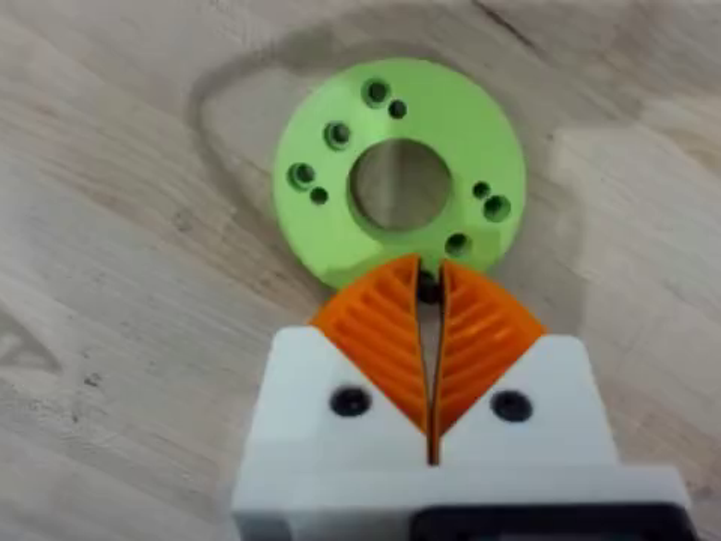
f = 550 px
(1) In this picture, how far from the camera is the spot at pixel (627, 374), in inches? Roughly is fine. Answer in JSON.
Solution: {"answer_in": 9}
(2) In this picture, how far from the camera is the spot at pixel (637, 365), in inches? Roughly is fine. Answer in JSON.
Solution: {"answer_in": 9}
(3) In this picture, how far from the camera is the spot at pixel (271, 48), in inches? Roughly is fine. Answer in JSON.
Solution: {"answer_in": 8}
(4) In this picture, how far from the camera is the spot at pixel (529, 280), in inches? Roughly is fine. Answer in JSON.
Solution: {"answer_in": 9}
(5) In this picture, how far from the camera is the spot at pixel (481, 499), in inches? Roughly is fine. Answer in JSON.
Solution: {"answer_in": 4}
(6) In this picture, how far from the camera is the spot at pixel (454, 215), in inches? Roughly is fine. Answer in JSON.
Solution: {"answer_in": 8}
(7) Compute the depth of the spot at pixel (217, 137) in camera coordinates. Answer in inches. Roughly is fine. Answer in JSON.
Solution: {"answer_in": 8}
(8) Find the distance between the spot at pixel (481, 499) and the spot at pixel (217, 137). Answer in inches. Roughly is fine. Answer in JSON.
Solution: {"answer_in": 7}
